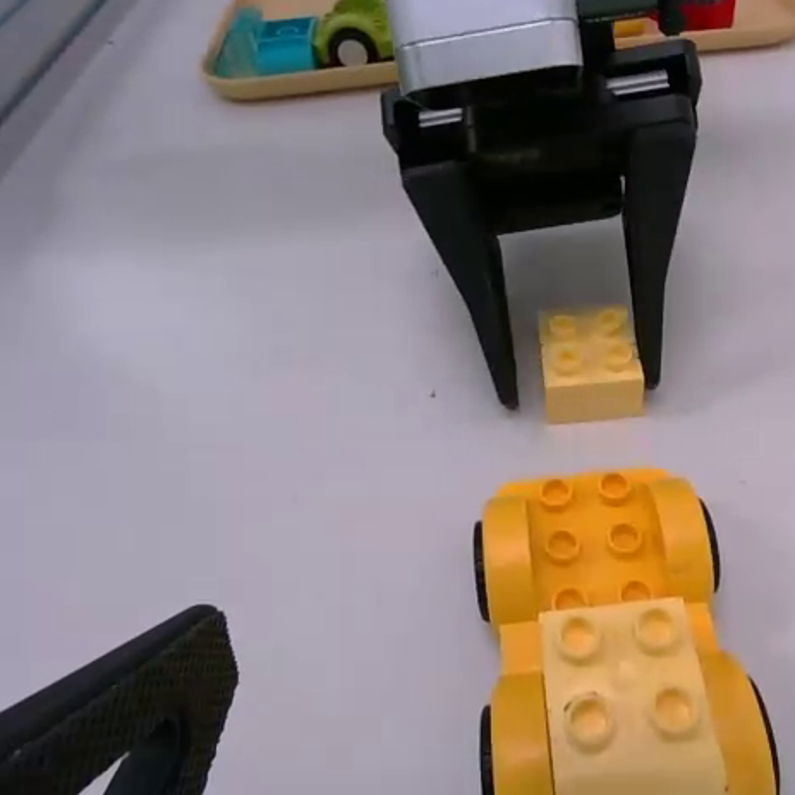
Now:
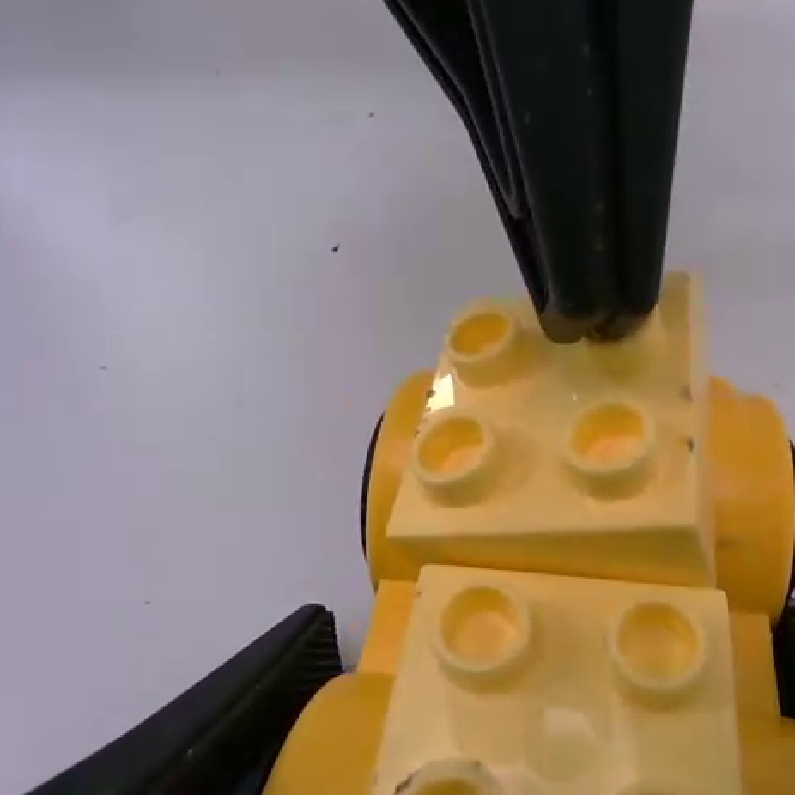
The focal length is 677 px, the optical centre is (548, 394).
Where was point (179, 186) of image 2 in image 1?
[303, 346]
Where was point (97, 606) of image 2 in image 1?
[333, 665]
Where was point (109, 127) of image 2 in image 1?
[235, 295]
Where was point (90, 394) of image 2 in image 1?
[286, 520]
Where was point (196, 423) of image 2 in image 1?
[364, 537]
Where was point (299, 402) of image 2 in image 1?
[429, 518]
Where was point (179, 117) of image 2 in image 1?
[286, 282]
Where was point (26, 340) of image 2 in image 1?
[230, 482]
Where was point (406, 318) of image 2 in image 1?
[489, 449]
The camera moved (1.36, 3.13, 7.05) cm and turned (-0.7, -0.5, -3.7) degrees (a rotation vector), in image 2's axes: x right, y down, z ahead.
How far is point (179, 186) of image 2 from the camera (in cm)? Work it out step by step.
In image 1: (303, 346)
Lens distortion: small
With the camera's turn undone = (303, 346) rotated by (0.7, 0.5, 3.7) degrees = (313, 322)
Shift in y = 322 - 186 = 136 px
Pixels from centre = 322 - 394 = -72 px
Depth = (focal length * move down - pixels from centre * move ahead) / shift = (677 * 3.13 - (-72) * 7.05) / 136 = (2119.01 - (-507.6)) / 136 = 2626.61 / 136 = 19.3 cm
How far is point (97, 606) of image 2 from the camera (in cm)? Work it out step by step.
In image 1: (333, 665)
Lens distortion: small
With the camera's turn undone = (333, 665) rotated by (0.7, 0.5, 3.7) degrees = (324, 641)
Shift in x = 324 - 97 = 227 px
Pixels from centre = 324 - 548 = -224 px
Depth = (focal length * move right - pixels from centre * move ahead) / shift = (677 * 1.36 - (-224) * 7.05) / 227 = (920.72 - (-1579.2)) / 227 = 2499.92 / 227 = 11.0 cm
